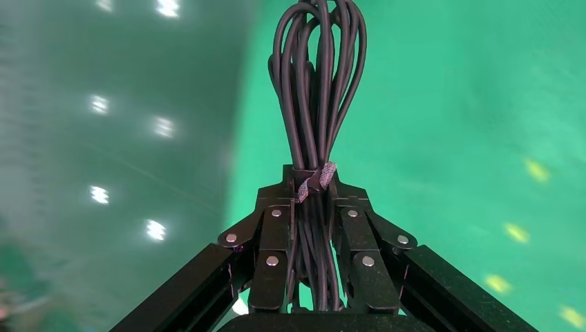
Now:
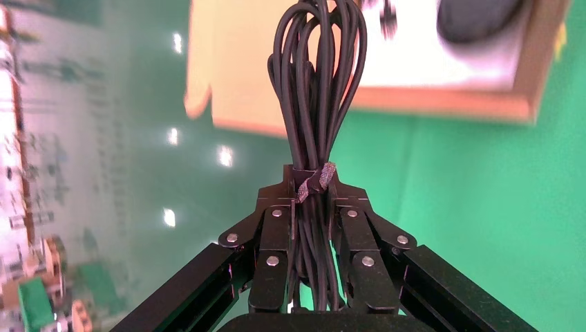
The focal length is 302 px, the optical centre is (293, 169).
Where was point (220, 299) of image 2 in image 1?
on the gripper
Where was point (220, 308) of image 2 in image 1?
on the gripper
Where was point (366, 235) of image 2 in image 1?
on the gripper
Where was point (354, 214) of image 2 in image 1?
on the gripper
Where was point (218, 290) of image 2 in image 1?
on the gripper
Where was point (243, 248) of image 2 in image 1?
on the gripper
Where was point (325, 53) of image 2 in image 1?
moved
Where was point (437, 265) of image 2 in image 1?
on the gripper
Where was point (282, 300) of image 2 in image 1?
on the gripper
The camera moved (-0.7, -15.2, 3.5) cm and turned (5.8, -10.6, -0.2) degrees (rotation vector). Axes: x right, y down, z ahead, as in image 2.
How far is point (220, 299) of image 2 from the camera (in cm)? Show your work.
Match in image 1: it moves with the camera, so can't triangulate
Depth by eye ≈ 9.7 cm
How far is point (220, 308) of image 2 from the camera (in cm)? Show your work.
Match in image 1: it moves with the camera, so can't triangulate
Depth by eye ≈ 9.8 cm
